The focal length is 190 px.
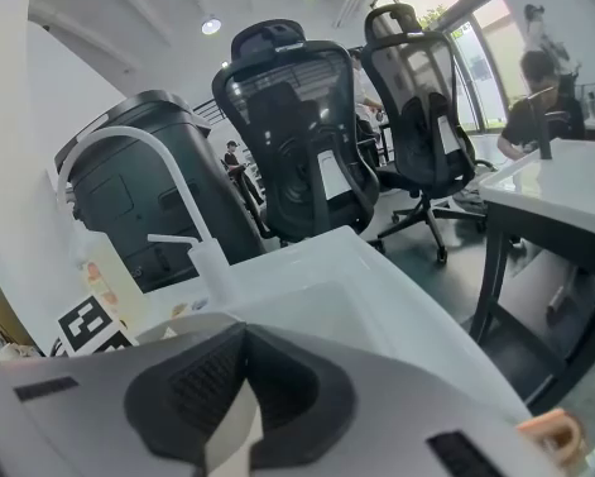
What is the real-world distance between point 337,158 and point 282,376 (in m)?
0.675

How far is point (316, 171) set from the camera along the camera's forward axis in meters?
0.627

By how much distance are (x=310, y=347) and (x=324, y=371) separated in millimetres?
17

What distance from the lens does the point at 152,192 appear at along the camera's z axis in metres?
0.439

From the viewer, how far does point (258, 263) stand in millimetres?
372

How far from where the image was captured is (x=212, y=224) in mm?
537

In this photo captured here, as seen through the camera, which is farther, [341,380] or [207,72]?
[207,72]

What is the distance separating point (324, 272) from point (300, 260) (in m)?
0.059

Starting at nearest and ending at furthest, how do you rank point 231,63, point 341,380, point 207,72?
1. point 341,380
2. point 231,63
3. point 207,72

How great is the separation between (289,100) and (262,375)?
702 mm

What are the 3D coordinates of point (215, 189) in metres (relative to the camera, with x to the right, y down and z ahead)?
(-0.250, -0.154, 0.539)

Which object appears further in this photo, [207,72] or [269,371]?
[207,72]

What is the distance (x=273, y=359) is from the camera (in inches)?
3.21

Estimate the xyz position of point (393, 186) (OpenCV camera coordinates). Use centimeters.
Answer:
(49.1, -25.4, 93.7)

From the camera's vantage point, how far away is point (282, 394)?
0.255 feet

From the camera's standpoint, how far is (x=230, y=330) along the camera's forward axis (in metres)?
0.092

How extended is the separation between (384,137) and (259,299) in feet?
8.460

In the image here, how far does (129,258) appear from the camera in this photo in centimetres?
45.9

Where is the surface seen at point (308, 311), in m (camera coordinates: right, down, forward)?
(0.020, 0.116, 0.298)

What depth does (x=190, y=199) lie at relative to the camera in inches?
10.24

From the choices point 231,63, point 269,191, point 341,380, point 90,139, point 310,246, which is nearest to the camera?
point 341,380

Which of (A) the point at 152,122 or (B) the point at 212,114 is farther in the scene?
(B) the point at 212,114

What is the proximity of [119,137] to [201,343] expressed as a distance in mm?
650
